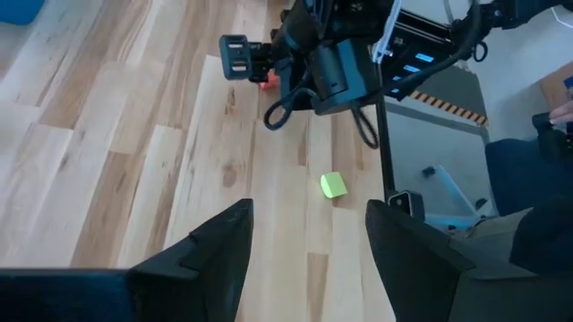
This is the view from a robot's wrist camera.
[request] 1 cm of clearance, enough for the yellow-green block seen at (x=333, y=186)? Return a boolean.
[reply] False
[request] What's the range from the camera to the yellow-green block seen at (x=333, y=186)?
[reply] 42.4 cm
